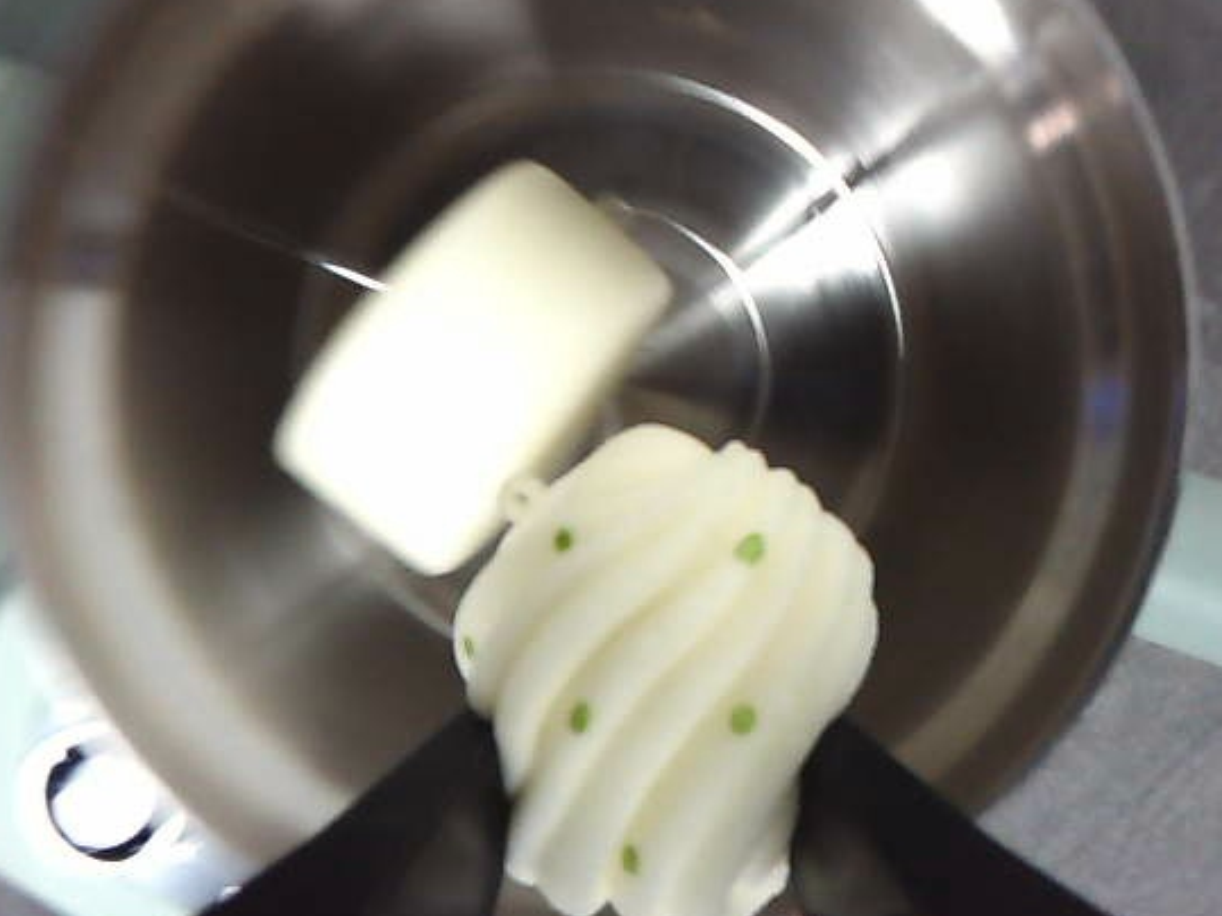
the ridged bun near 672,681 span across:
4 cm.
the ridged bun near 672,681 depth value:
10 cm.
